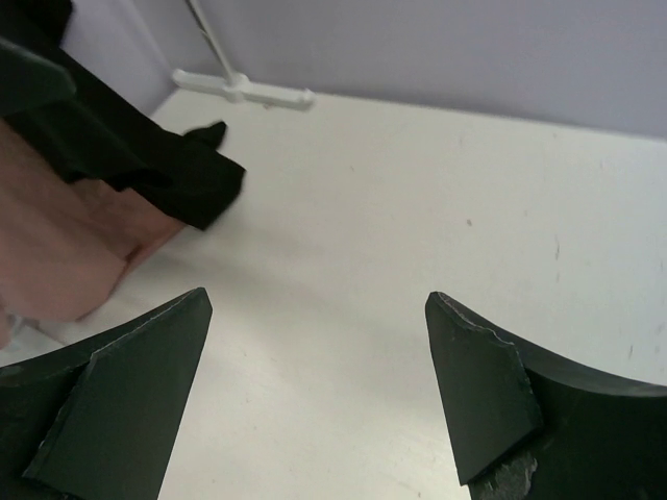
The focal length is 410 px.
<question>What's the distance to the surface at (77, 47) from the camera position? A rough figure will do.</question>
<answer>0.74 m.</answer>
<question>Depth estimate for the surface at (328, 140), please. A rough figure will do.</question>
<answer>0.70 m.</answer>
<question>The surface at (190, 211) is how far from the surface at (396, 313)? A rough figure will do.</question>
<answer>0.34 m.</answer>
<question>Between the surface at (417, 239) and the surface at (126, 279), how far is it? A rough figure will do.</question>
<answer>0.44 m.</answer>
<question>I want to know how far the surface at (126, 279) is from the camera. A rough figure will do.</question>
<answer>0.62 m.</answer>
